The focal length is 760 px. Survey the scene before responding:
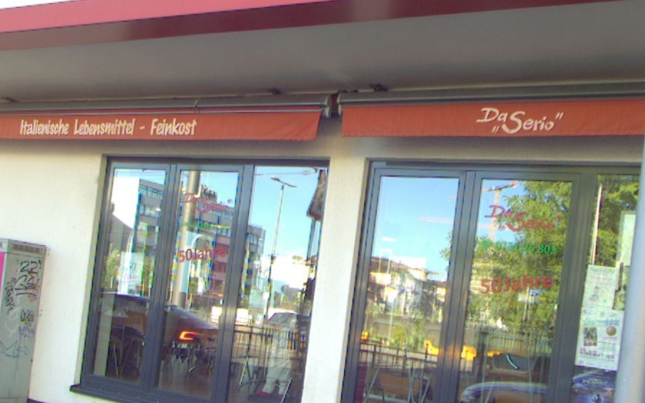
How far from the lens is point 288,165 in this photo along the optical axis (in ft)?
22.9

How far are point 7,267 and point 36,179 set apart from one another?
114 centimetres

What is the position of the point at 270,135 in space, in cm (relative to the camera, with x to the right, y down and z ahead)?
(-45, -52, 659)

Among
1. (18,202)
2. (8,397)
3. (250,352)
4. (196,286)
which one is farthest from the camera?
(196,286)

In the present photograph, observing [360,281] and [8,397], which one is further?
[8,397]

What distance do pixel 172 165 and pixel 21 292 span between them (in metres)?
2.09

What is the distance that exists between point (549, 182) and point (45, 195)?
5.31m

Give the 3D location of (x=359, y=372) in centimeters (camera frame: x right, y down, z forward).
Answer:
(31, 138, 630)

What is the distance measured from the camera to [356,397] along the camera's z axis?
20.9ft

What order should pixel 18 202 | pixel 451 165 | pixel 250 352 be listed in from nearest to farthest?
1. pixel 451 165
2. pixel 18 202
3. pixel 250 352

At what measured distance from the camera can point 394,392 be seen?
6.76 m

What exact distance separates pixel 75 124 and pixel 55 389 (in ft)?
8.66

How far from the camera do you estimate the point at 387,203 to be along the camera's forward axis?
680 centimetres

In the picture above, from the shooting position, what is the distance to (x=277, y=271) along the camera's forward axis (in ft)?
60.1

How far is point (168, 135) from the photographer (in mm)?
7080

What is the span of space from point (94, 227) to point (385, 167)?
3.25 metres

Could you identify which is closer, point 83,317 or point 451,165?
point 451,165

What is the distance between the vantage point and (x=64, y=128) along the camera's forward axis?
25.4 ft

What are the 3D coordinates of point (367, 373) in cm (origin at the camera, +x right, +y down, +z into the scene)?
(41, 152, 687)

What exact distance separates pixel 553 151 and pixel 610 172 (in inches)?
17.1

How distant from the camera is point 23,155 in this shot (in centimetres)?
852

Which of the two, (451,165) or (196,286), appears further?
(196,286)

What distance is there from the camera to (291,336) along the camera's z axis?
25.2 ft
